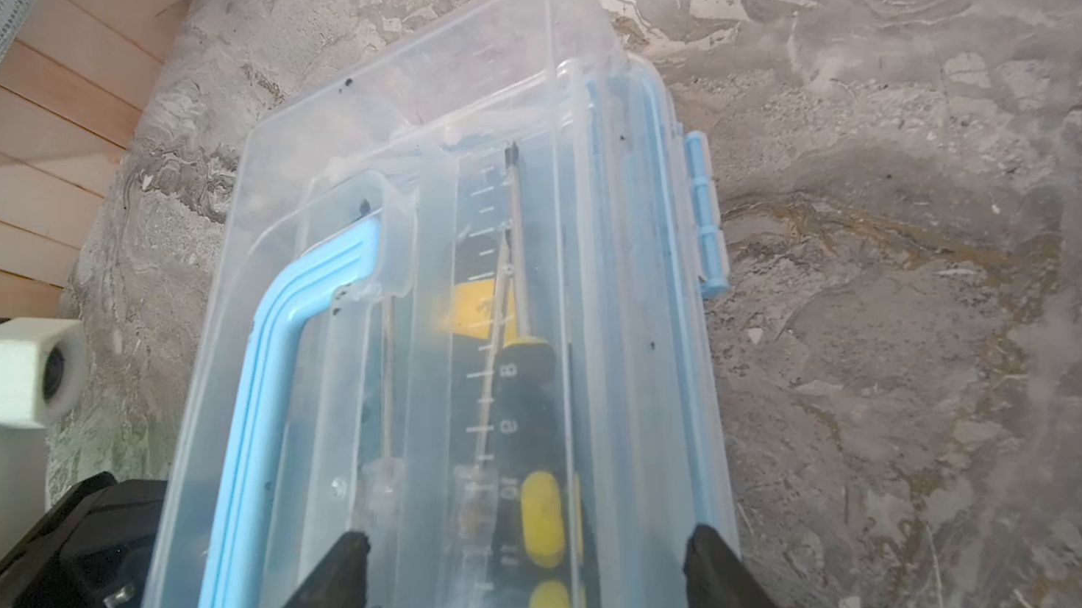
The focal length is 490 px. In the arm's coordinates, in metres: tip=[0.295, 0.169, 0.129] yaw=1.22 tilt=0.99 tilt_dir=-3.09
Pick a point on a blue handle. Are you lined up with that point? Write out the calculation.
Blue handle: pixel (340, 259)
Going straight down, the gripper lands at: (666, 529)
Error right in the image: about -0.056 m
Error up in the image: about 0.072 m
Image right, in the arm's axes = (cos(yaw), sin(yaw)) = (cos(1.22), sin(1.22)) = (0.344, 0.939)
Image up, in the arm's axes = (-sin(yaw), cos(yaw)) = (-0.939, 0.344)
Move = error right * image right + error up * image up = -0.056 * (0.344, 0.939) + 0.072 * (-0.939, 0.344) = (-0.087, -0.028) m
Goal = tip + move = (0.295, 0.169) + (-0.087, -0.028) = (0.208, 0.141) m
Distance to move = sqrt((-0.087)^2 + (-0.028)^2) = 0.091 m
Lined up (within 0.02 m)? 0.091 >= 0.02, so no
